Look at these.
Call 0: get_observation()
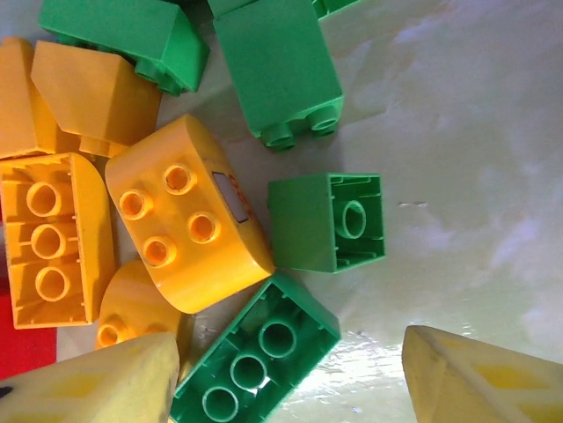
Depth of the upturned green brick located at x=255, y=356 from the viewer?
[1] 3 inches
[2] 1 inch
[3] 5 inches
3
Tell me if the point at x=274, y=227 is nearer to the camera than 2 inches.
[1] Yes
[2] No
2
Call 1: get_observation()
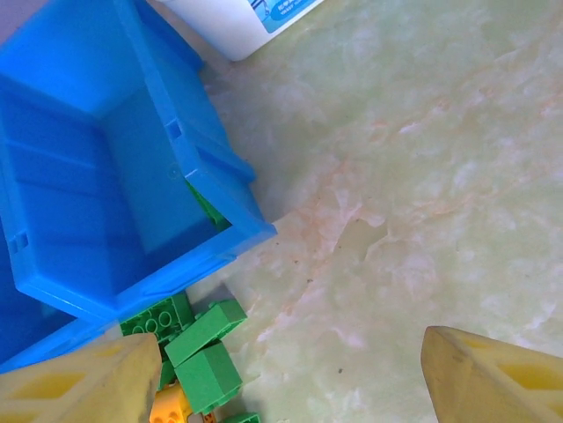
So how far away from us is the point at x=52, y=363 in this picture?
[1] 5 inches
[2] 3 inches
2
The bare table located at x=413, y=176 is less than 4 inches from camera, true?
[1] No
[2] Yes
1
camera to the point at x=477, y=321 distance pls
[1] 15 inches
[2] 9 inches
2
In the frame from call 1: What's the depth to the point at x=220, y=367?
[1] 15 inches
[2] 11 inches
2
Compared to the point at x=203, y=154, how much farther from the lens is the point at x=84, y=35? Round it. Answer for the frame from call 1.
3 inches.
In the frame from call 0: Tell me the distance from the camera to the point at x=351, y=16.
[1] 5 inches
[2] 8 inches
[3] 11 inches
1
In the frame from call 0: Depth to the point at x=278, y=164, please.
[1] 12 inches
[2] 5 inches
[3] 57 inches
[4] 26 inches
2
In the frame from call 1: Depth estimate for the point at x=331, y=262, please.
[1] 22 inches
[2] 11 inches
2
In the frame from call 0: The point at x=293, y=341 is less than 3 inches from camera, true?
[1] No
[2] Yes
1
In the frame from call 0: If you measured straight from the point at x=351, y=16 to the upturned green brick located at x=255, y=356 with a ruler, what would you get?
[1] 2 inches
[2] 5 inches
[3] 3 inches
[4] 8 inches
2
